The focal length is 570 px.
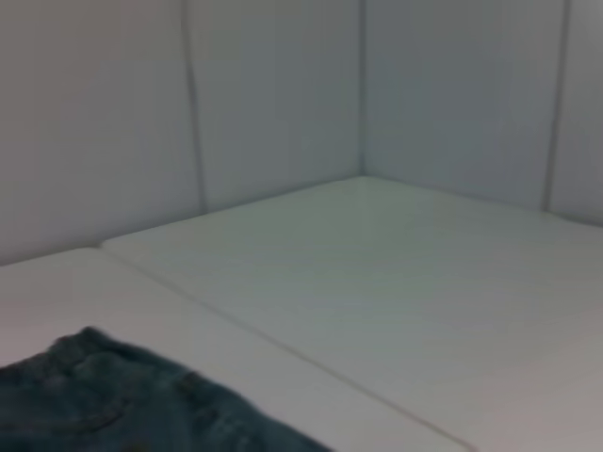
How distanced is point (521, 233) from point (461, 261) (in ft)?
0.547

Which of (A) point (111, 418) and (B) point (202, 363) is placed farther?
(B) point (202, 363)

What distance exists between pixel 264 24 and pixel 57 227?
1.489 ft

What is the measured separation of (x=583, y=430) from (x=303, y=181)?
741 millimetres

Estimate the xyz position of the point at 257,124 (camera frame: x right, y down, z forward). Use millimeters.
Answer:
(-86, -177, 983)

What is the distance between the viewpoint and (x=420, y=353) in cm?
53.4

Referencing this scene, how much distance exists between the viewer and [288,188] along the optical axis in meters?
1.075

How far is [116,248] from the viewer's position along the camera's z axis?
2.641 feet

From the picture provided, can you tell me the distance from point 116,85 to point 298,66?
1.112ft

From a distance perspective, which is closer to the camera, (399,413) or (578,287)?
(399,413)

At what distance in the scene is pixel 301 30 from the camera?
994 millimetres

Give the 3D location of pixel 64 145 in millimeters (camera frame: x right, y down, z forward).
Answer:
(-325, -110, 771)

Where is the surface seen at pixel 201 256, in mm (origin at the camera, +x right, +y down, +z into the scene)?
(-144, 40, 773)

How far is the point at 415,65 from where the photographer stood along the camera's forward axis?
3.439 feet

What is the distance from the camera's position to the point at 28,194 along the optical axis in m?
0.757

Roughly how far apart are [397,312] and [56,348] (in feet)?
1.099

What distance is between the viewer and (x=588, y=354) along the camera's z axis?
1.750 feet

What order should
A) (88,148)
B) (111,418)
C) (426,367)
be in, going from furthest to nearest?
(88,148) → (426,367) → (111,418)

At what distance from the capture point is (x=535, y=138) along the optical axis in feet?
3.079

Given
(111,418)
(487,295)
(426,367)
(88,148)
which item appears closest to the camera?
(111,418)

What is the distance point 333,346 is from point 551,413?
0.195m

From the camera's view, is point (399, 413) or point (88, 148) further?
point (88, 148)

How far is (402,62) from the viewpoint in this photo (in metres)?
1.066
